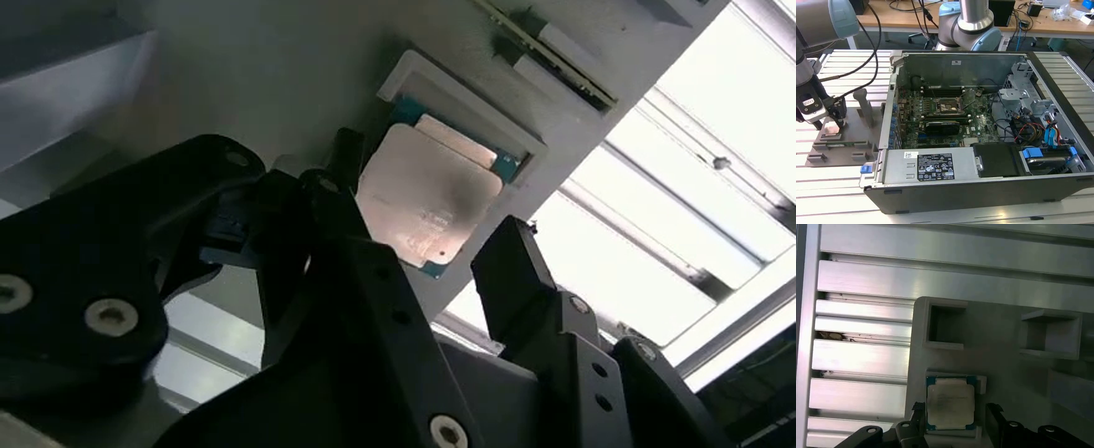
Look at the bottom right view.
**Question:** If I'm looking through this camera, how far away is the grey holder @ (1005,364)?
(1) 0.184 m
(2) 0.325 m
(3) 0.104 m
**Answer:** 1

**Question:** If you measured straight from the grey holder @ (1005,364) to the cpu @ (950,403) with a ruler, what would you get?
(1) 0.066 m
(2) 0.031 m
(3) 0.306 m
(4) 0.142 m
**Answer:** 1

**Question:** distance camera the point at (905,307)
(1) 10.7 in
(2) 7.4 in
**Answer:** 2

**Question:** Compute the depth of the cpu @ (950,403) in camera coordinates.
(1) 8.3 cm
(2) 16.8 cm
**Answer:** 2

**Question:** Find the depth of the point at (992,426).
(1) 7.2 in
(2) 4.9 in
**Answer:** 2

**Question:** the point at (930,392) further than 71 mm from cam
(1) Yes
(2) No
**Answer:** 1

